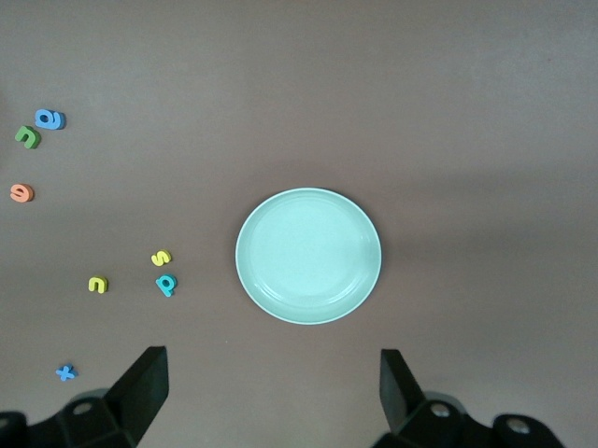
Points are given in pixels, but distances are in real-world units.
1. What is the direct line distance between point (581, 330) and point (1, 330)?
Approx. 89.5 centimetres
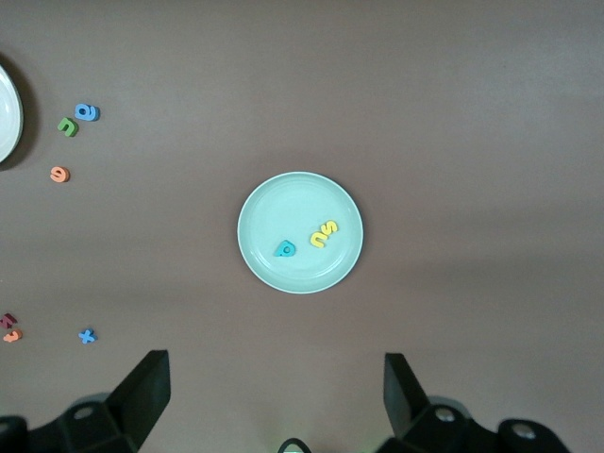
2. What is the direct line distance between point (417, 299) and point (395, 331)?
Approx. 6.9 centimetres
